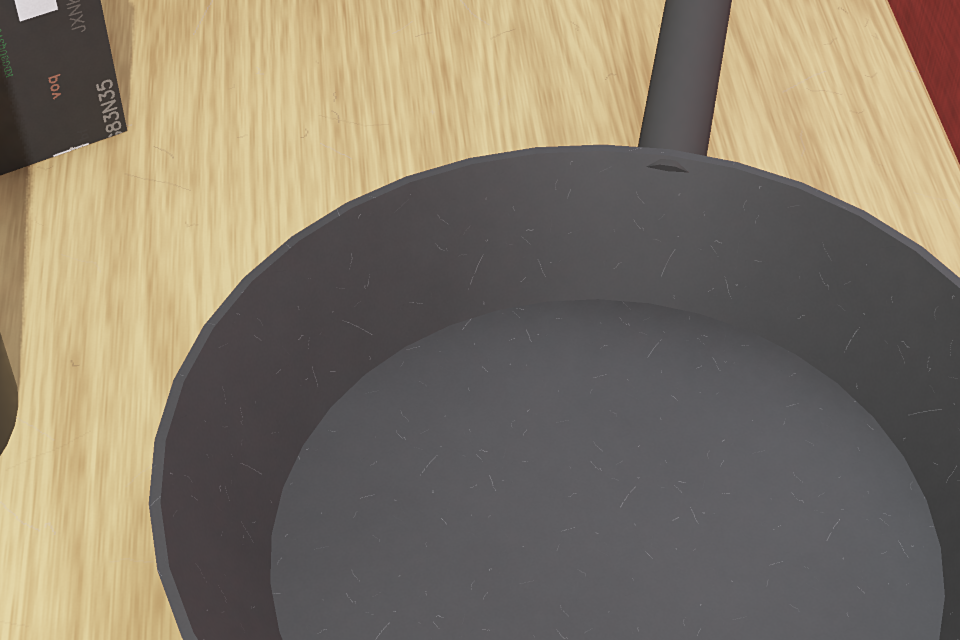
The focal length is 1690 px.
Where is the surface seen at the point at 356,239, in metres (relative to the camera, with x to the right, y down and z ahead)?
(-0.037, -0.024, 0.506)

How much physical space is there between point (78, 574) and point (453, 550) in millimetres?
104

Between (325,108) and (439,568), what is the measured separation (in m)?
0.20

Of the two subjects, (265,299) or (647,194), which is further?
(647,194)

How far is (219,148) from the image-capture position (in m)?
0.59

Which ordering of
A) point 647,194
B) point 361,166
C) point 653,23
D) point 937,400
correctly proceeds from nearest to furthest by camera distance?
point 937,400
point 647,194
point 361,166
point 653,23

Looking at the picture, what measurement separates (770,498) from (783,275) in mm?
74

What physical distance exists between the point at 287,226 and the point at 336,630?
162 millimetres

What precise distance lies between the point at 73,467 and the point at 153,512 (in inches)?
3.01

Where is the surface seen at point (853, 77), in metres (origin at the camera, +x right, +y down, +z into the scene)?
(0.136, -0.088, 0.616)

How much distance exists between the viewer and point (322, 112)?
60.4cm

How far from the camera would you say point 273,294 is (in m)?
0.49

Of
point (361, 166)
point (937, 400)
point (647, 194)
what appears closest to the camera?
point (937, 400)

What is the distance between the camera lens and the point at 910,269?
1.614 ft

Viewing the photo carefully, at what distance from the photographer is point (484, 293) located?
52.9 centimetres

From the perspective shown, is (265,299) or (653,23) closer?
(265,299)

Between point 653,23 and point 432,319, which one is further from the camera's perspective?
point 653,23

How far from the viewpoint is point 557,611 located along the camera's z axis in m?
0.46

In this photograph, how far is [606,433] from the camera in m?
0.50

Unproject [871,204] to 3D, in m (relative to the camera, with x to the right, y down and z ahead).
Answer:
(0.132, -0.039, 0.570)

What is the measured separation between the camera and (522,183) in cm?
52.2

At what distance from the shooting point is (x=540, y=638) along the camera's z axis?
0.45 metres

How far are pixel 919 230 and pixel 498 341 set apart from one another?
0.15 metres
